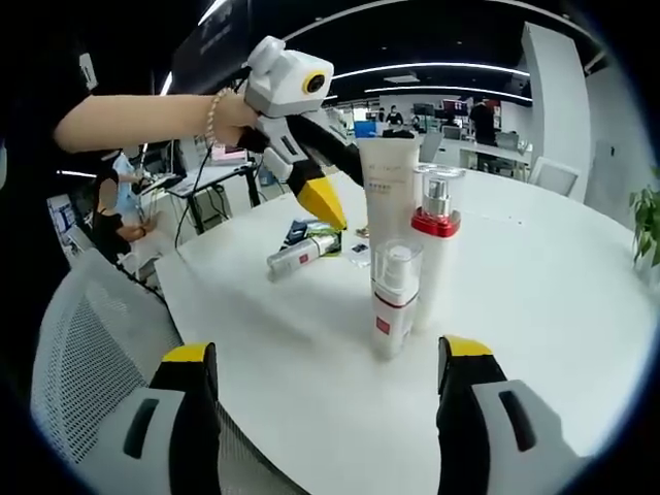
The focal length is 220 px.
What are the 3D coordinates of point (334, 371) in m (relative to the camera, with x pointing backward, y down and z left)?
(-0.190, 0.122, -0.007)

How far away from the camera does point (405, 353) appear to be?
0.195 meters

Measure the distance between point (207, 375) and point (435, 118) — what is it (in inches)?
227.06

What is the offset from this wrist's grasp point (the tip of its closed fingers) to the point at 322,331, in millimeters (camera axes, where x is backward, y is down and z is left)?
(-109, 41, 17)

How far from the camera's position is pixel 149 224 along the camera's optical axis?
1.301 meters

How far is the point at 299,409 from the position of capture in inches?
6.17

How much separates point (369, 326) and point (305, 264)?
0.161m

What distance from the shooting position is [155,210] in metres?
1.375

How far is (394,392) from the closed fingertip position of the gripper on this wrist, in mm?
97

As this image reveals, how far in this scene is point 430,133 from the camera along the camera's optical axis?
187.5 cm

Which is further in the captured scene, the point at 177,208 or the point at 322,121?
the point at 177,208

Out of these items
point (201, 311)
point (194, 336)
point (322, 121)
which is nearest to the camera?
point (322, 121)

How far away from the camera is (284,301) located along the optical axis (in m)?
0.287

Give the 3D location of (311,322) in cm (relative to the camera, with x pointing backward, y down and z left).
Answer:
(-25.1, 9.0, 1.9)

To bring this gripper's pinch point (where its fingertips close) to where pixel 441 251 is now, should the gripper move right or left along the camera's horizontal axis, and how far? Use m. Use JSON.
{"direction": "right", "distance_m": 0.079}

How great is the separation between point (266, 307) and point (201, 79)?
80.2 cm

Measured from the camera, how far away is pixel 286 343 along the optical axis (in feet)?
0.744

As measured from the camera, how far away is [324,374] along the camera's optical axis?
188 mm

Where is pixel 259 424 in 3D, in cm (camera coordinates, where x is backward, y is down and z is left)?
(-14.3, 16.1, 6.2)

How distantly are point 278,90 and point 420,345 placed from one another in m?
0.285

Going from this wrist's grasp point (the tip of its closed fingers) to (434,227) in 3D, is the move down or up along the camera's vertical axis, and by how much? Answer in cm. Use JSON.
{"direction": "up", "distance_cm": 7.1}

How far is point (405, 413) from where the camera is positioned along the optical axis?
0.457 feet

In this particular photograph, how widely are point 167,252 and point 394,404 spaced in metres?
1.836

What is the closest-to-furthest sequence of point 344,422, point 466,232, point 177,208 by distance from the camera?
1. point 344,422
2. point 466,232
3. point 177,208

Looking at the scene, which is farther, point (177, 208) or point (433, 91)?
point (433, 91)

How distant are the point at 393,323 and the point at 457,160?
92.74 inches
